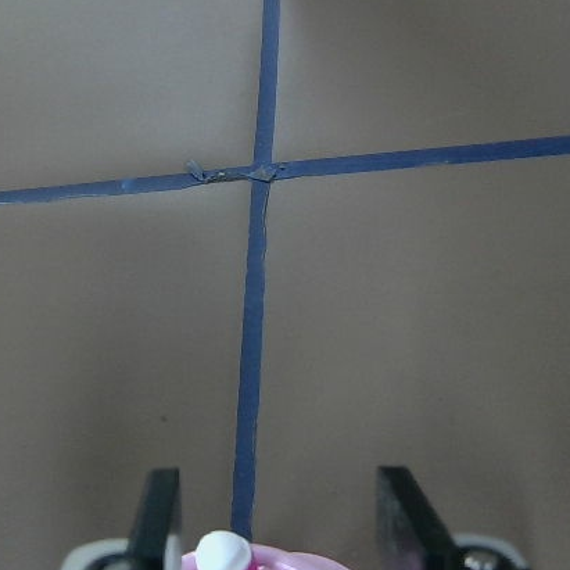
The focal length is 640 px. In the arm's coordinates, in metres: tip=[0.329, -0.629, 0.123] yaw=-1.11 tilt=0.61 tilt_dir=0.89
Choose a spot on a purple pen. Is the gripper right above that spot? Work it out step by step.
Purple pen: pixel (223, 556)
Going straight down, the gripper lands at: (343, 537)
Gap right in the image ~ -0.021 m
Gap up in the image ~ -0.010 m
Image right, in the arm's axes = (cos(yaw), sin(yaw)) = (cos(-1.11), sin(-1.11)) = (0.445, -0.896)
Image up, in the arm's axes = (-sin(yaw), cos(yaw)) = (0.896, 0.445)
Move = gap right * image right + gap up * image up = -0.021 * (0.445, -0.896) + (-0.010) * (0.896, 0.445) = (-0.018, 0.014) m
New position = tip + move = (0.329, -0.629) + (-0.018, 0.014) = (0.311, -0.615) m
Length of the move = sqrt((-0.018)**2 + 0.014**2) = 0.023 m
Lined up (within 0.02 m)? 0.023 >= 0.02, so no
